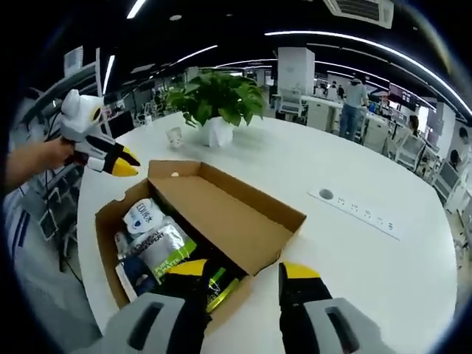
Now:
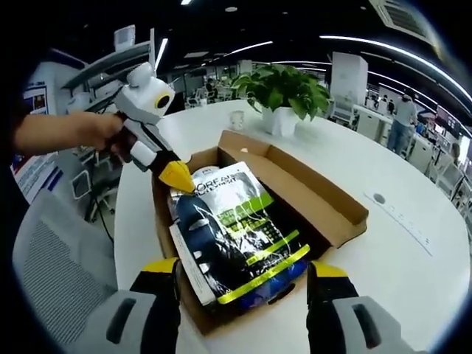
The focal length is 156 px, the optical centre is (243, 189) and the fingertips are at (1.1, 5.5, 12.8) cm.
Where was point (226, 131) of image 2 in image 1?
[153, 161]
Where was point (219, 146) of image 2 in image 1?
[148, 178]
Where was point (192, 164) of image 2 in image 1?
[126, 201]
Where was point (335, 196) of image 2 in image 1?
[269, 206]
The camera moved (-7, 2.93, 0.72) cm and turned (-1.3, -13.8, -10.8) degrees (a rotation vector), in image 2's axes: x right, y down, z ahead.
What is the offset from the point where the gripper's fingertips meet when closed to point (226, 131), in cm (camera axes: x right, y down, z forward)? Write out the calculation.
Same point in image 1: (153, 161)
Lens distortion: too large to triangulate
Depth ≈ 32.1 cm
Right of the camera ≈ -3.7 cm
Down from the camera ≈ -12.6 cm
Offset = (right, down, depth) - fingertips = (-3.7, -12.6, 32.1) - (1.1, 5.5, 12.8) = (-4.8, -18.1, 19.3) cm
Is that point where the fingertips would close? no
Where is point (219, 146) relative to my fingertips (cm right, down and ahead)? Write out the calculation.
Same point in image 1: (148, 178)
Lens distortion: too large to triangulate
Depth ≈ 32.6 cm
Right of the camera ≈ -5.2 cm
Down from the camera ≈ -9.4 cm
Offset = (right, down, depth) - fingertips = (-5.2, -9.4, 32.6) - (1.1, 5.5, 12.8) = (-6.3, -14.9, 19.8) cm
Is that point where the fingertips would close? no
